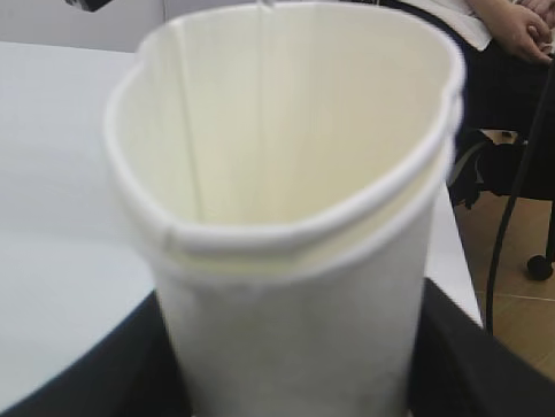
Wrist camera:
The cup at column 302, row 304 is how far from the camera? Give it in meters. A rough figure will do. 0.08m
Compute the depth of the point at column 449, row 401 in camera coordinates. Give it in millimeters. 89mm
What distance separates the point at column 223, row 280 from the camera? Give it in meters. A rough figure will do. 0.07m
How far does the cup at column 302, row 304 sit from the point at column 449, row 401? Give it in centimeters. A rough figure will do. 3cm
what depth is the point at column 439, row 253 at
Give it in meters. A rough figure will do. 0.35m
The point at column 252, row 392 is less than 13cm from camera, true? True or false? true
